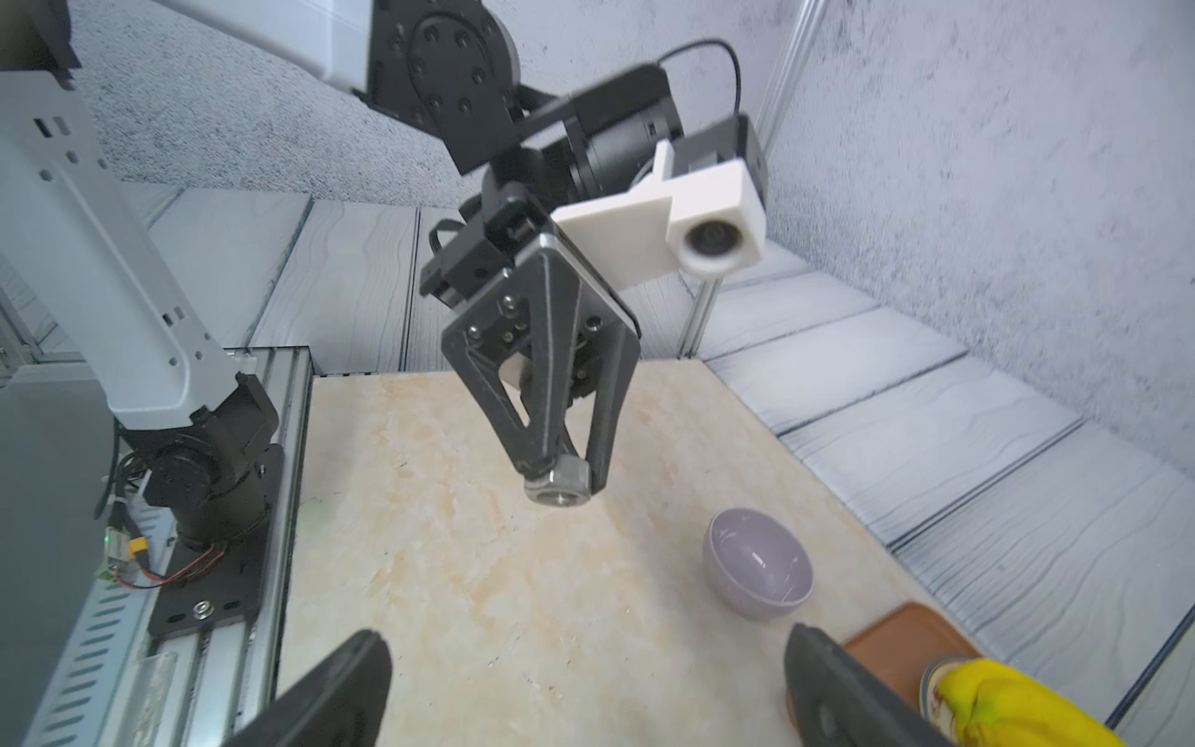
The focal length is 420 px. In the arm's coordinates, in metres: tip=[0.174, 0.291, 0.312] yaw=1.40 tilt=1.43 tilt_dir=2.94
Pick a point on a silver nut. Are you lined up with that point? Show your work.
Silver nut: pixel (557, 488)
Spot straight below the gripper: below the image
Gap right in the image: about -0.009 m
Gap up in the image: about 0.058 m
Image right, in the arm's axes = (cos(yaw), sin(yaw)) = (cos(1.40), sin(1.40)) = (0.170, 0.985)
Image up, in the arm's axes = (-sin(yaw), cos(yaw)) = (-0.985, 0.170)
Move = gap right * image right + gap up * image up = -0.009 * (0.170, 0.985) + 0.058 * (-0.985, 0.170) = (-0.059, 0.001) m
Goal = tip + move = (0.174, 0.291) + (-0.059, 0.001) = (0.115, 0.292) m
Distance to move = sqrt((-0.059)^2 + 0.001^2) = 0.059 m
Lined up (within 0.02 m)? 0.059 >= 0.02, so no
